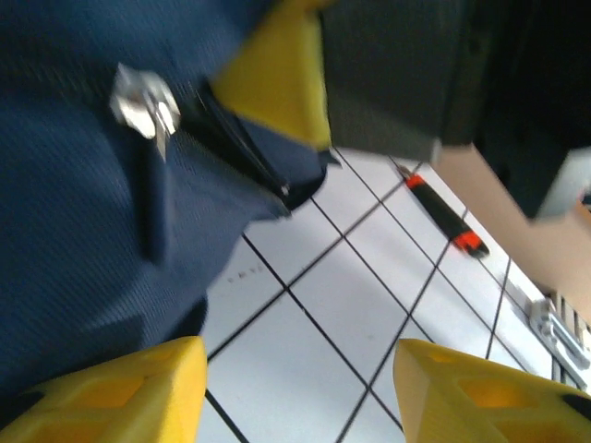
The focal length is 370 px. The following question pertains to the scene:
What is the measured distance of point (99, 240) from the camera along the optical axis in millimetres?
70

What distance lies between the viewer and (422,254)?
42.8cm

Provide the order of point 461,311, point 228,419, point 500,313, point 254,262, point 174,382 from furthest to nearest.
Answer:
point 500,313
point 461,311
point 254,262
point 228,419
point 174,382

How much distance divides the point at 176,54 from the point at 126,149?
0.022m

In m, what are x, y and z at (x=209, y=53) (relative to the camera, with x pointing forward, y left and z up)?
(0.082, 0.019, 0.038)

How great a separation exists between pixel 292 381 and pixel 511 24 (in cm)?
23.1

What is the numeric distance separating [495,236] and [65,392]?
26.34 inches

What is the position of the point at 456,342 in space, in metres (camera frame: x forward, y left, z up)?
(0.375, -0.168, -0.123)

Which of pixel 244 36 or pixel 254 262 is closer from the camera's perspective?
pixel 244 36

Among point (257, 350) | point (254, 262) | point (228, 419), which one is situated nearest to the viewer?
point (228, 419)

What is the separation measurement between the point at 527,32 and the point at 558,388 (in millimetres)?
79

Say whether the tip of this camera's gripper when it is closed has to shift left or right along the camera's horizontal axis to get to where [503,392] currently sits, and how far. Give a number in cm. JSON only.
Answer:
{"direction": "right", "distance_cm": 3.9}

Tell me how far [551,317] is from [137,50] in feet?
1.880

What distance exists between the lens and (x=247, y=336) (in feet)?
0.819

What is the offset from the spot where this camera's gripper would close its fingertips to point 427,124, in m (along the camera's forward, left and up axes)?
(0.004, -0.034, 0.061)

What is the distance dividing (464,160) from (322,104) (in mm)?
573

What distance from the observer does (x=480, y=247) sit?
0.479m

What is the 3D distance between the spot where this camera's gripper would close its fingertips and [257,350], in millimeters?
164

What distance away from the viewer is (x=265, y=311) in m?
0.267

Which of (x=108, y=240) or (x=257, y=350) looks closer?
(x=108, y=240)

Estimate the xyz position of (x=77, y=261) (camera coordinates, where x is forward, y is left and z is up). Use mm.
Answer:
(67, 40, -7)

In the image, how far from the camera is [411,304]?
367 millimetres

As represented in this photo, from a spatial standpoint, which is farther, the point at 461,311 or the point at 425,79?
the point at 461,311

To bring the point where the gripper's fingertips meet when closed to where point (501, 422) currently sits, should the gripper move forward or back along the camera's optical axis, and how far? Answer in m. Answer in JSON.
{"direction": "back", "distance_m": 0.036}

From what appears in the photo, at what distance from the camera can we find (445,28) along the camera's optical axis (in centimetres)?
8.0

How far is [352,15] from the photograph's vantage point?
77 millimetres

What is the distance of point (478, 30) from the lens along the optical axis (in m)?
0.089
